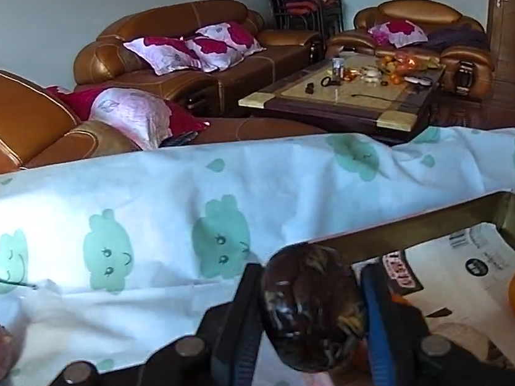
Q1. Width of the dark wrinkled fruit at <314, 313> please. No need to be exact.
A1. about 3 centimetres

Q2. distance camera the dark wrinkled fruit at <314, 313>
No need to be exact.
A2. about 9 centimetres

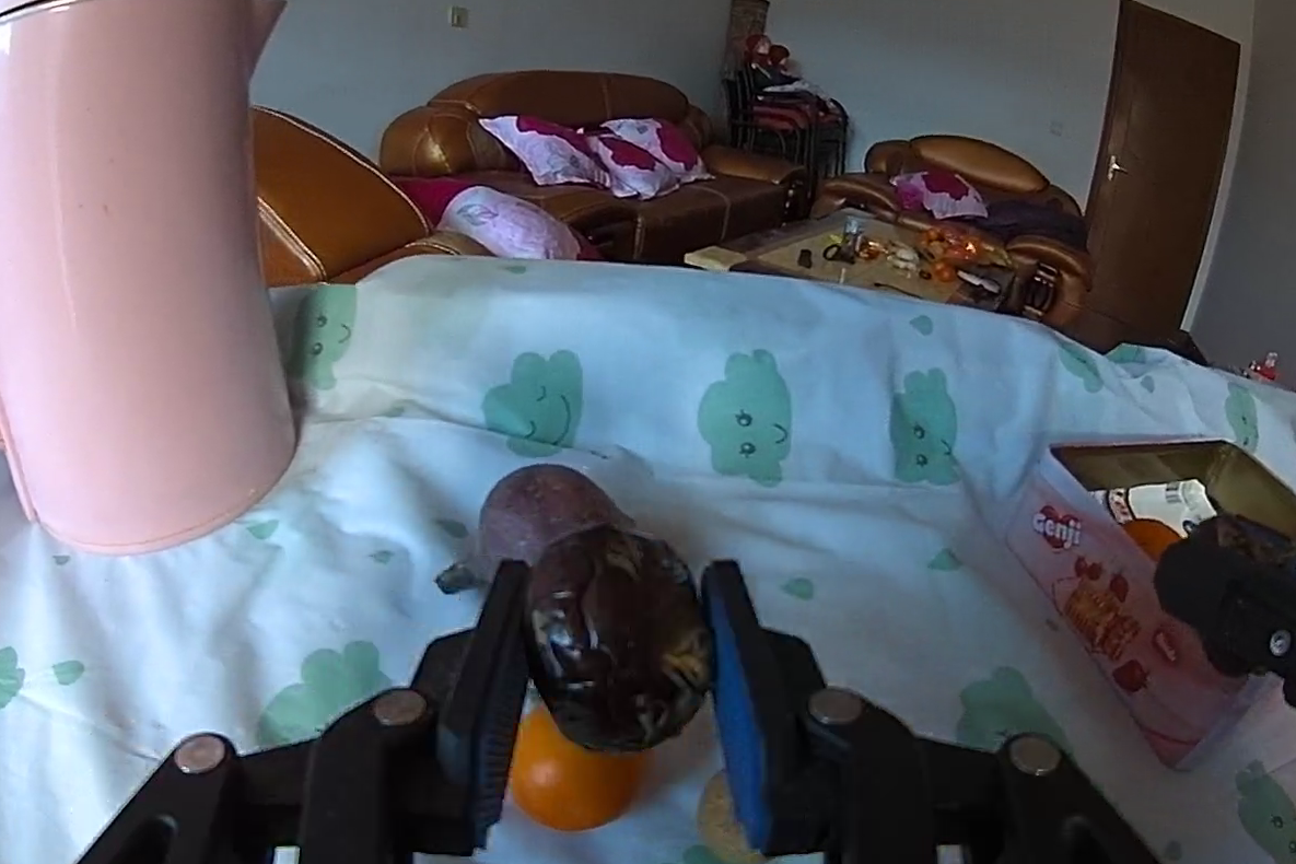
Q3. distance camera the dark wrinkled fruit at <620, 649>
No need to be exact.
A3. about 9 centimetres

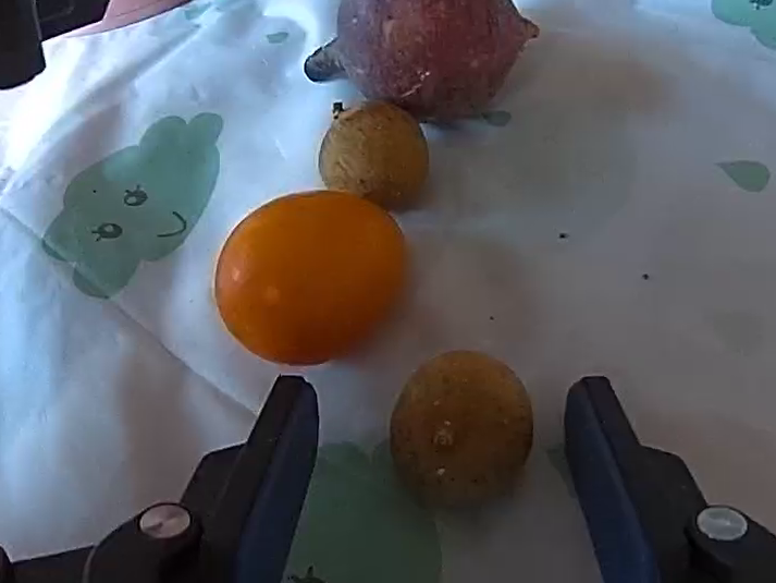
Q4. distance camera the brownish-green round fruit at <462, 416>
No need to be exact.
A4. about 11 centimetres

